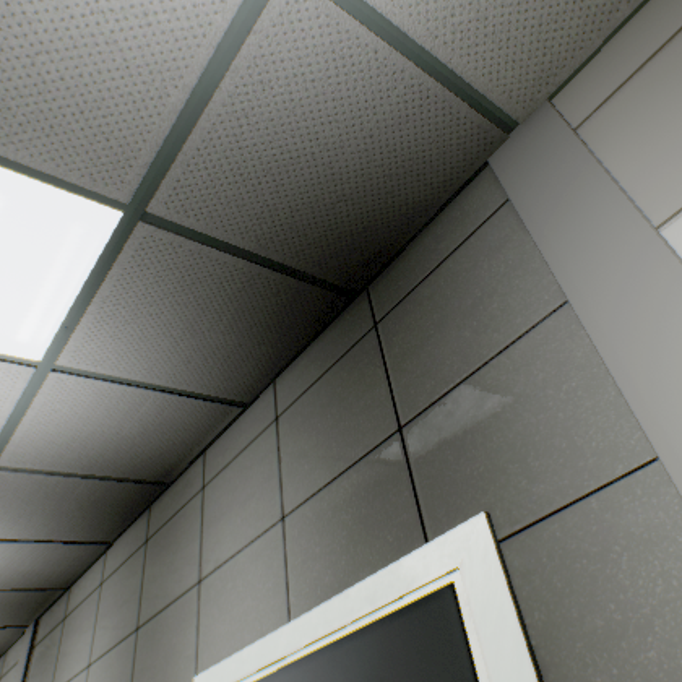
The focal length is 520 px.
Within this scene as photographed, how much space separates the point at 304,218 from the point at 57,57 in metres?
0.90

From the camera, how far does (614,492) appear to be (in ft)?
4.12

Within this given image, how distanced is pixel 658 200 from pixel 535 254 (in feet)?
1.31

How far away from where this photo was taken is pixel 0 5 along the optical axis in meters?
1.30

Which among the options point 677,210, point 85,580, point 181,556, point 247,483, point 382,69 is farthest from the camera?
point 85,580

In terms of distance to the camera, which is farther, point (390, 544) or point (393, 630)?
point (390, 544)

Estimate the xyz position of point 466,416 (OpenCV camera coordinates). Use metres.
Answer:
(0.41, 0.23, 1.70)

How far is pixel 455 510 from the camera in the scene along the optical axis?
1.65 meters

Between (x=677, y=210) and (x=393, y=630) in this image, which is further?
(x=393, y=630)

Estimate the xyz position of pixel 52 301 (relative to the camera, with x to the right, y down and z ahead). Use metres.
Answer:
(-1.12, -0.17, 2.15)

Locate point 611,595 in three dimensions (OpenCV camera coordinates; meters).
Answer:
(0.62, 0.57, 1.22)

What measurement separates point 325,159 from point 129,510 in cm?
300

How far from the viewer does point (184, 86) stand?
1510mm

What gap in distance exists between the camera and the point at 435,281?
1977 millimetres

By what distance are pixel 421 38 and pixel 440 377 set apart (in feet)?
3.65

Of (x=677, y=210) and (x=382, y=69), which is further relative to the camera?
(x=382, y=69)

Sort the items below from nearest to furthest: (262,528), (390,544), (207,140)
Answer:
(207,140) → (390,544) → (262,528)

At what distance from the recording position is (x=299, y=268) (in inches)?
86.1

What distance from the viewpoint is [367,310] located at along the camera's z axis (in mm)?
2310

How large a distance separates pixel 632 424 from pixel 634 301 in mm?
309

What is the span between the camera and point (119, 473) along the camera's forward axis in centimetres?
337

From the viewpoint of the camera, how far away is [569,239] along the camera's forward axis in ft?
4.83

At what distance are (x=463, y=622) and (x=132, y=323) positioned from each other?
1694 millimetres
